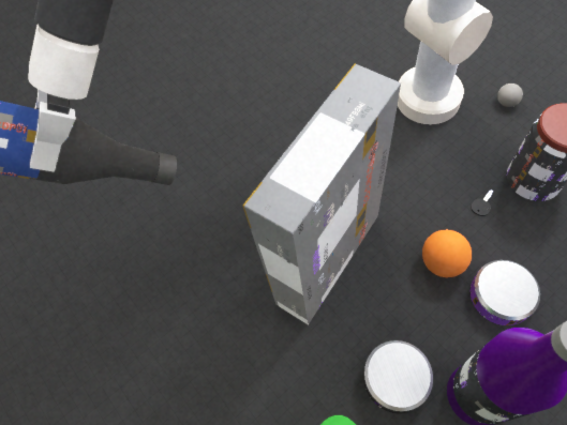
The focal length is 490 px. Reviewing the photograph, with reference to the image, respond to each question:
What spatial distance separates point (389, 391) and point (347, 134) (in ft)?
1.090

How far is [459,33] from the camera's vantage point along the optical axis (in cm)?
64.7

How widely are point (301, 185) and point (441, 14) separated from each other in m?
0.376

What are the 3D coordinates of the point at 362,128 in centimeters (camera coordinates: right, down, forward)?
(7.7, -8.1, 46.7)

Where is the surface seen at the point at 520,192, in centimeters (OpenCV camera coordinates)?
(36.3, -3.1, 73.5)

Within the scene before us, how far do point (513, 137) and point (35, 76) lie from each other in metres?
0.713

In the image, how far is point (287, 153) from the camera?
461 millimetres

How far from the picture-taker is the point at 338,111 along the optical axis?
0.479 metres

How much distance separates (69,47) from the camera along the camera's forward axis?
359 mm

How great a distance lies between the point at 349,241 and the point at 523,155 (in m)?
0.286

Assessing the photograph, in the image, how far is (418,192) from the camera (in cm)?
76.6

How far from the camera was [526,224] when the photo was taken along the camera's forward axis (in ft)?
2.375

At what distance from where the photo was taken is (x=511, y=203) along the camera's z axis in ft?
2.433

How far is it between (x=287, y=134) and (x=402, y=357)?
0.415 meters

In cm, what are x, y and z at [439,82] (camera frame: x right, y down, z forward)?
(24.9, -20.6, 76.3)

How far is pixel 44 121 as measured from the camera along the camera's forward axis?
36.2 centimetres

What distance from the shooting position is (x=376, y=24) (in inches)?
37.33
